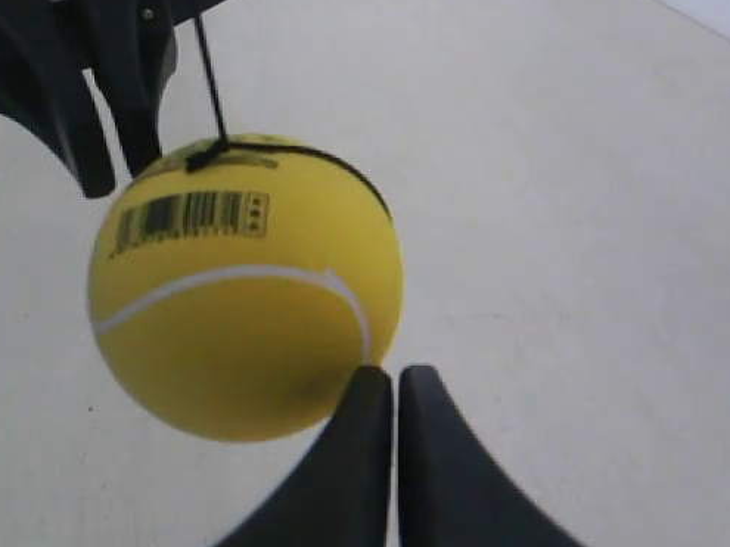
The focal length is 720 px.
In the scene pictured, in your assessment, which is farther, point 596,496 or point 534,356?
point 534,356

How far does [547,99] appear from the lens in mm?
552

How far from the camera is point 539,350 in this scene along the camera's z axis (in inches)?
13.47

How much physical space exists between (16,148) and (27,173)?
42 mm

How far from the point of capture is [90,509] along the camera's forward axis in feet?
0.962

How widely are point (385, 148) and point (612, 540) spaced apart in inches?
12.17

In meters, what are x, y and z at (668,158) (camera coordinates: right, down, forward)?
(0.202, -0.076, 0.471)

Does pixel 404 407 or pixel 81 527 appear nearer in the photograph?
pixel 404 407

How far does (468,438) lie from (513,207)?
1.172 ft

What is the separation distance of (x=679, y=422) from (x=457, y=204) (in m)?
0.189

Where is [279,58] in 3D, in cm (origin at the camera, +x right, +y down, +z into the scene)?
(-7.6, -19.2, 64.2)

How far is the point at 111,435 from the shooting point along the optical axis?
32.1 cm

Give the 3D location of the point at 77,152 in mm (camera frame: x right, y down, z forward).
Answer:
(-69, -29, 179)

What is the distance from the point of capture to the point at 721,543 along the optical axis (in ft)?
0.861

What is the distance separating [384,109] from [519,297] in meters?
0.236

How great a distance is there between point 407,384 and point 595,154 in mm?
412

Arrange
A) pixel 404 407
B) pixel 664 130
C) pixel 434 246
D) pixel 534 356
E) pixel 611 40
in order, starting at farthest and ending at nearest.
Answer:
1. pixel 611 40
2. pixel 664 130
3. pixel 434 246
4. pixel 534 356
5. pixel 404 407

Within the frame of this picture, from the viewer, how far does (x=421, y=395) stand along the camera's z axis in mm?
104

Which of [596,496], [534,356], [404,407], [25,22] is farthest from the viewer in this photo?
[534,356]

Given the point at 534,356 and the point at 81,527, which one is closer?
the point at 81,527

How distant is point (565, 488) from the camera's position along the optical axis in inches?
11.19

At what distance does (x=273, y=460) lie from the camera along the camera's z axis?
0.304m

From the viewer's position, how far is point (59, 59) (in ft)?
0.554
